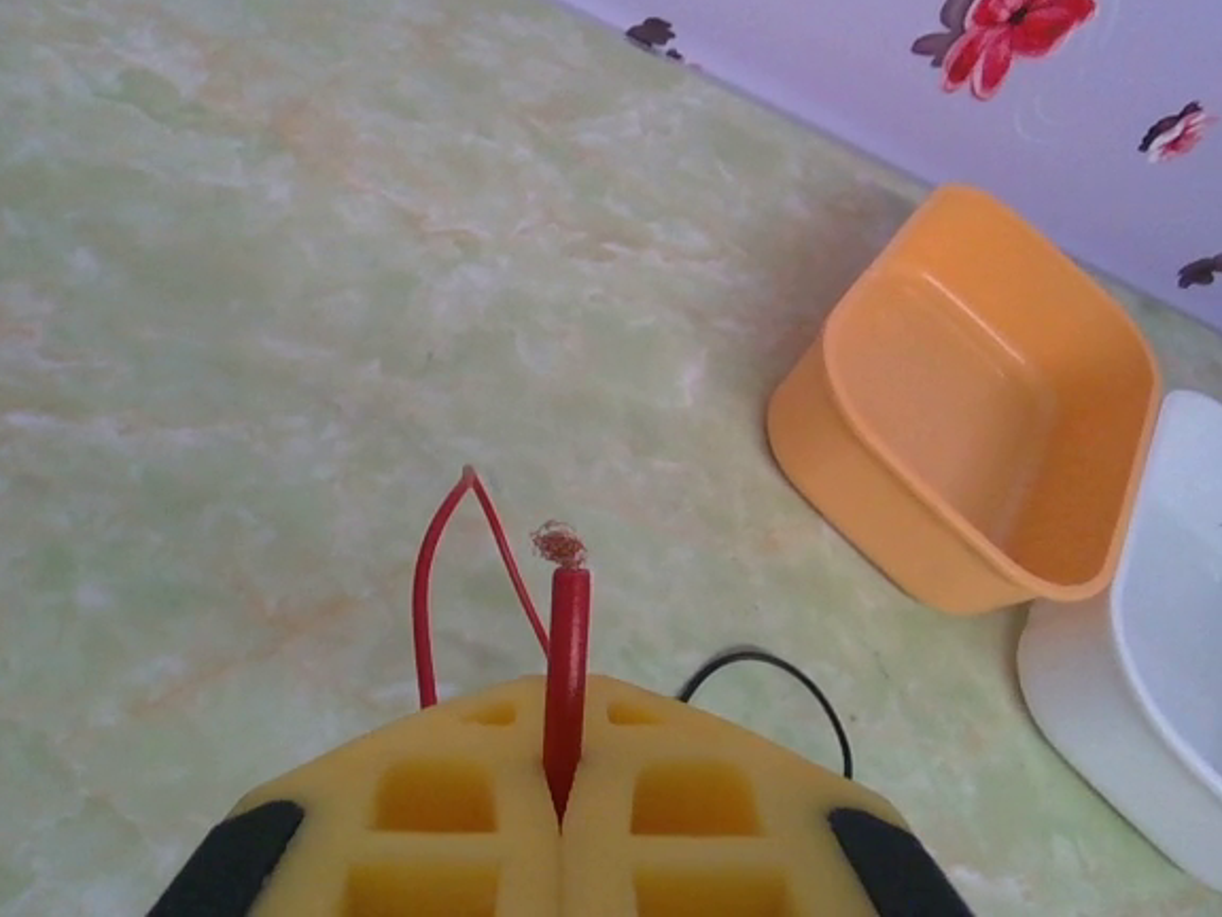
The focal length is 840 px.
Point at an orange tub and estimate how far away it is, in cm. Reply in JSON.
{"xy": [955, 408], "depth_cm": 47.4}
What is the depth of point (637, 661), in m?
0.32
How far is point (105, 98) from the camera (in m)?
0.36
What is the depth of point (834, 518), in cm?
38.5
